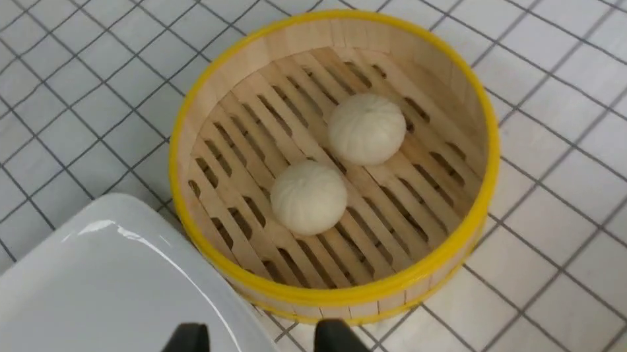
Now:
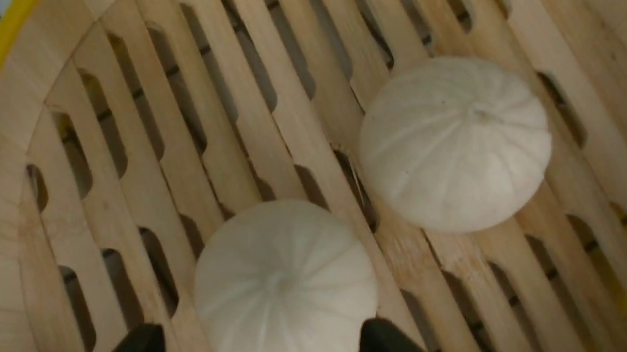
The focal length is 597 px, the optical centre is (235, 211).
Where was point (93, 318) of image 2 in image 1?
[230, 232]
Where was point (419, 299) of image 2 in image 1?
[371, 199]
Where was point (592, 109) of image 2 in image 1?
[429, 106]
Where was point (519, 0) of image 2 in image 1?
[390, 70]
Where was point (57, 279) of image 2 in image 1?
[211, 223]
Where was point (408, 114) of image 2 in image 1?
[342, 118]
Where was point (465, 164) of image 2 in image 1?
[365, 129]
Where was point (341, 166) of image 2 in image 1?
[326, 153]
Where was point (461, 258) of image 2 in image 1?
[385, 177]
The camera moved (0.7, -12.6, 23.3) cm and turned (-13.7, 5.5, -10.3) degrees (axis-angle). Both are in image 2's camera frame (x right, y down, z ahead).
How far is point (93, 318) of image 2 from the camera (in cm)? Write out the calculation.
Same point in image 1: (230, 232)
Lens distortion: small
Without the rotation = (230, 232) rotated by (13.7, -5.5, 10.3) degrees = (181, 81)
Parallax in y = 81 − 318 = -237 px
Pixels from centre = 81 − 211 = -130 px
Depth = (focal length × move down − pixels from centre × move ahead) ÷ parallax = (597 × (-12.6) − (-130) × 23.3) ÷ (-237) = (-7522.2 − (-3029)) ÷ (-237) = -4493.2 ÷ (-237) = 19.0 cm
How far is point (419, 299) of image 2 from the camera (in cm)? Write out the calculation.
Same point in image 1: (371, 199)
Lens distortion: small
Without the rotation = (371, 199) rotated by (13.7, -5.5, 10.3) degrees = (328, 75)
Parallax in y = 75 − 299 = -224 px
Pixels from centre = 75 − 211 = -136 px
Depth = (focal length × move down − pixels from centre × move ahead) ÷ parallax = (597 × (-12.6) − (-136) × 23.3) ÷ (-224) = (-7522.2 − (-3168.8)) ÷ (-224) = -4353.4 ÷ (-224) = 19.4 cm
